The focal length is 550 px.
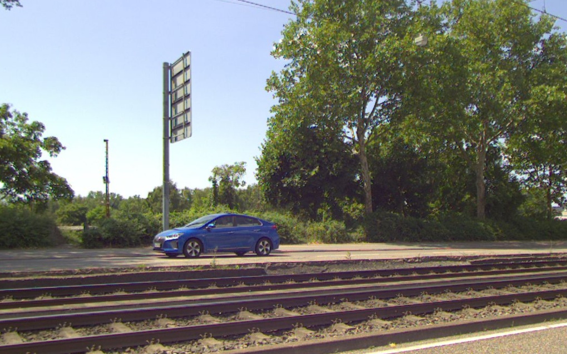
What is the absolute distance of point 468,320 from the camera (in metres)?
7.13

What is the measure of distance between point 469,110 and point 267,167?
45.6 ft

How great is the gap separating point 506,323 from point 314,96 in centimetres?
2560

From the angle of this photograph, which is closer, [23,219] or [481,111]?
[23,219]

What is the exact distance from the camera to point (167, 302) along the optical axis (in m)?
7.86

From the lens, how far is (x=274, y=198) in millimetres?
35022

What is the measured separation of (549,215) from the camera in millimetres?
42592

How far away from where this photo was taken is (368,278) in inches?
443

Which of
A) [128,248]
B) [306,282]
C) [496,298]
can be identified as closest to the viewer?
[496,298]

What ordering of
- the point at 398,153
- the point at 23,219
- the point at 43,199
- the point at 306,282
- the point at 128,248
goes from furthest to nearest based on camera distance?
the point at 398,153 > the point at 43,199 > the point at 23,219 > the point at 128,248 > the point at 306,282

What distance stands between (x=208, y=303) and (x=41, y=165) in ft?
82.1

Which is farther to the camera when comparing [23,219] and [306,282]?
[23,219]

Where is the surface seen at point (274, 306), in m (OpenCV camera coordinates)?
(-0.16, 2.01, 8.70)

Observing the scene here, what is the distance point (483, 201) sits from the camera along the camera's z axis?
3987cm

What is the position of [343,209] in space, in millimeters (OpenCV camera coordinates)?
(3911, 2082, 36366)

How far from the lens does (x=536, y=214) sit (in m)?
42.7

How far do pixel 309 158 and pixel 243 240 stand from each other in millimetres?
13992

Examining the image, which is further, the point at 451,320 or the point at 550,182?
the point at 550,182

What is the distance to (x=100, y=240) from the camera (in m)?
22.4

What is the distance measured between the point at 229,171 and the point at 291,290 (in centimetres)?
2452

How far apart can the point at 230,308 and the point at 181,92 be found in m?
16.1

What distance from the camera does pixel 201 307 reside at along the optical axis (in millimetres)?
8088

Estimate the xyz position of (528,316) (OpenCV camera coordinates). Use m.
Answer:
(3.48, 1.92, 7.85)
